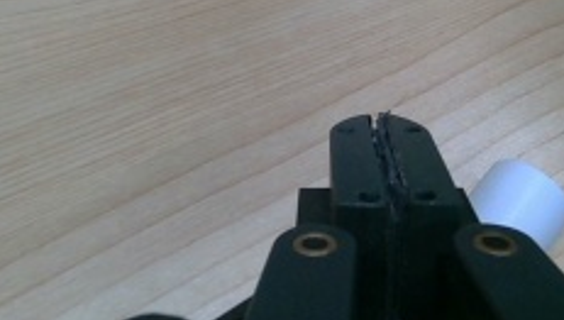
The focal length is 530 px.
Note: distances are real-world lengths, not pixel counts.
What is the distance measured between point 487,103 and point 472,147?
0.058 ft

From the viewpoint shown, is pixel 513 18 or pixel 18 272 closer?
pixel 18 272

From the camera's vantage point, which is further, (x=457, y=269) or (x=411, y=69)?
(x=411, y=69)

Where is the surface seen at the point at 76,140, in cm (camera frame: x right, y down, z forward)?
(-6.5, -0.6, 17.3)

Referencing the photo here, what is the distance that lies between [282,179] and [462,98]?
0.219 feet

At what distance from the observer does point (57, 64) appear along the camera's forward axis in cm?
18.5

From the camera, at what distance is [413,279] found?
0.258 ft

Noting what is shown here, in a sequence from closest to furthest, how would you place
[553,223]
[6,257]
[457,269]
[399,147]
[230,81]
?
[457,269] < [399,147] < [553,223] < [6,257] < [230,81]

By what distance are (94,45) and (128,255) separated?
77mm

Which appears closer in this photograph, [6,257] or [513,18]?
[6,257]

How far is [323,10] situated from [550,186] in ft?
0.32

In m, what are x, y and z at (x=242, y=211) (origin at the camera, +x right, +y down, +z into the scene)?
(-0.011, 0.015, 0.162)

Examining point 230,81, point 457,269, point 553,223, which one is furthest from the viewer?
point 230,81

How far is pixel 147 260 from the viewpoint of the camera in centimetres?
15.7

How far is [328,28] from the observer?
7.36 inches

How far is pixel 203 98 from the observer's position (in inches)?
6.98

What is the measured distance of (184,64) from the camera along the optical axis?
18.3 cm

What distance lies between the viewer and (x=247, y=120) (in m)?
0.17

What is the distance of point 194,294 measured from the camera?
153 millimetres

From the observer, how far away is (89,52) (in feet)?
0.61

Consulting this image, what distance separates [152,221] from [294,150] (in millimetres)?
48

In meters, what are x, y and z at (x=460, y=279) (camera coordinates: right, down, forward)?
(0.024, 0.016, 0.070)
